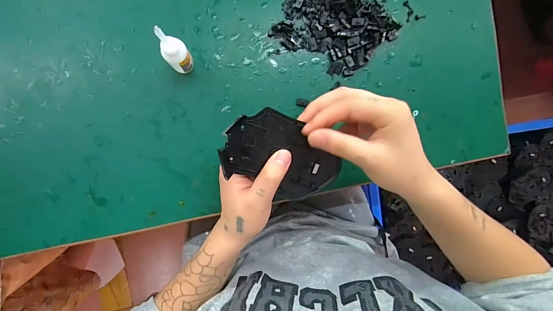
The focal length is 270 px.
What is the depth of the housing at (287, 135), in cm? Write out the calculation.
Edge pixels: (224, 132), (334, 180)
Real span ≈ 11.3 cm
Apparent span = √((334 - 224)² + (180 - 132)²) = 120 px
Distance = focal length · real span / apparent span = 270 · 11.3 / 120 = 25.4 cm
